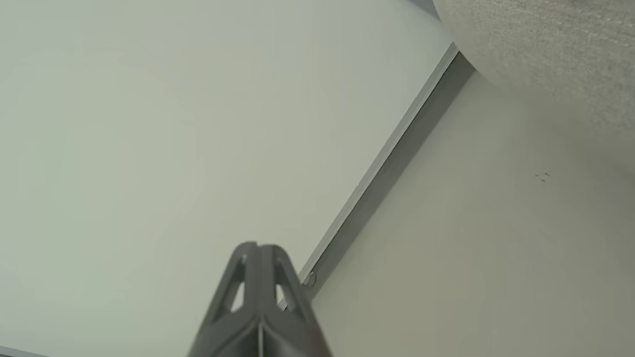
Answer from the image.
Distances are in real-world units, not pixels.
Going straight from the point at <568, 246> to the point at <38, 74> covers 753 millimetres.
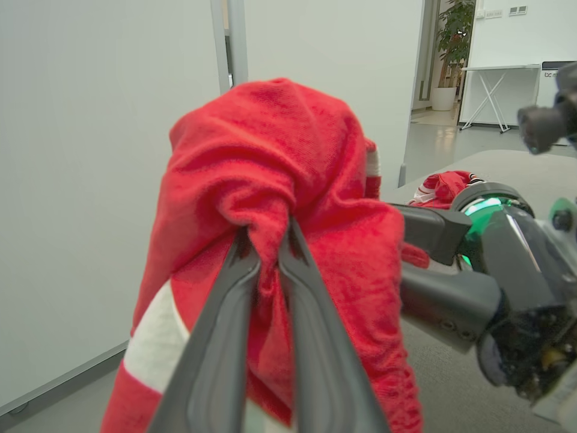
Going straight from the point at <38, 408> to the shorts at pixel <290, 150> covers 853 millimetres.
